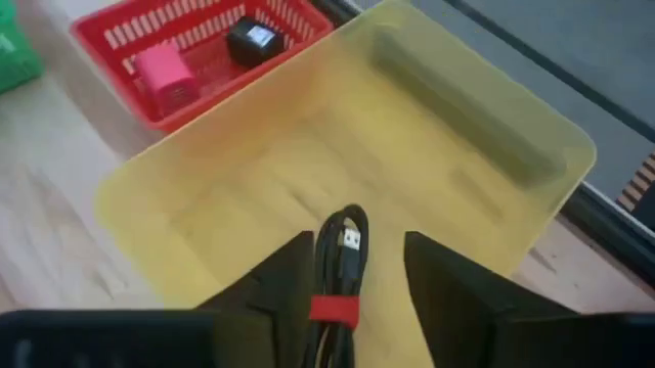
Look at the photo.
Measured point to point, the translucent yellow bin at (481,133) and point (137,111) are 253 mm apart.
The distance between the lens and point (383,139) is 277 mm.
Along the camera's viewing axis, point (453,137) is 282 mm out.
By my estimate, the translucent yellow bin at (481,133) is 270 mm from the camera.
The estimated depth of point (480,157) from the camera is 274 mm.
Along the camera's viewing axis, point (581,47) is 1621 mm out.
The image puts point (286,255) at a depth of 85 mm.
